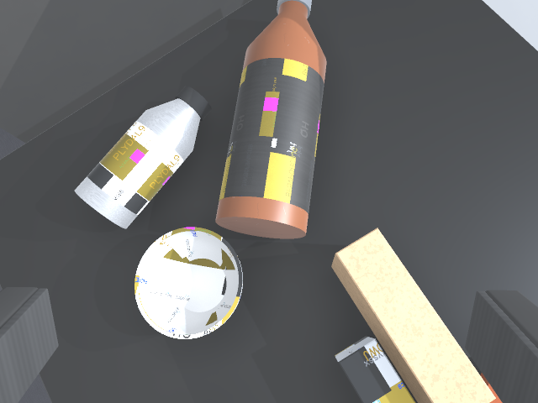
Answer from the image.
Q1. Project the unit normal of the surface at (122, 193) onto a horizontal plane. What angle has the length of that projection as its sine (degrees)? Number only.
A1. 40

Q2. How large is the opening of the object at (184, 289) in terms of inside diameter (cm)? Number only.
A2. 7.7

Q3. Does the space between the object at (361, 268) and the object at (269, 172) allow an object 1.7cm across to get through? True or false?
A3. true

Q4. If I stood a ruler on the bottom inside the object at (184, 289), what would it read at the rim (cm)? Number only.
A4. 3.5

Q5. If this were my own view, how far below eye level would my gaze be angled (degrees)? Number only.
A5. 73

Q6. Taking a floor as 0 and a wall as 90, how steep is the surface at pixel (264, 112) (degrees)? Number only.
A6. 8

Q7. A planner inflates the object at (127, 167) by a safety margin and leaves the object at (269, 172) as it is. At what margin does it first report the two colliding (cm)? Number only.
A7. 2.6

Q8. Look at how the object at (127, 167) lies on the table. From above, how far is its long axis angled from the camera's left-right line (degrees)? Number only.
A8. 52

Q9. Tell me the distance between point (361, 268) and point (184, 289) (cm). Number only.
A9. 15.4

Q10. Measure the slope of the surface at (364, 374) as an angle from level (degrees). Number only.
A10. 0

